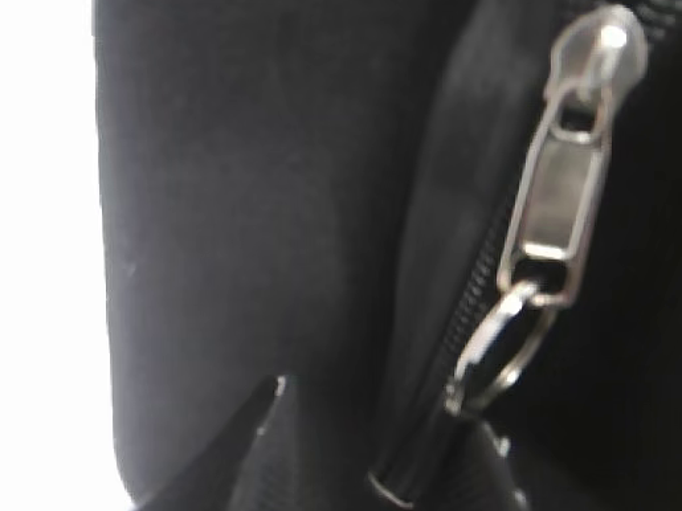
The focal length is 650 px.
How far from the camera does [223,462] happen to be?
0.086m

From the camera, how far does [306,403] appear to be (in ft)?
0.448

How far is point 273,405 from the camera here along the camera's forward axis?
10.2cm

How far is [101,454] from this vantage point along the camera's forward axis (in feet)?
0.689

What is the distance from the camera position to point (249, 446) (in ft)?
0.297

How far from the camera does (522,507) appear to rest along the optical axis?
7.7cm

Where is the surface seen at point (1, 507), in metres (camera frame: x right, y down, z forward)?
(-0.099, 0.074, 0.197)

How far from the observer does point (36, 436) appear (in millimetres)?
213

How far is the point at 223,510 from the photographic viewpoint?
0.076m

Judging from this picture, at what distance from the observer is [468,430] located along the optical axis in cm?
9.9

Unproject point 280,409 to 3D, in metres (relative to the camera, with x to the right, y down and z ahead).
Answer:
(-0.009, 0.024, 0.102)
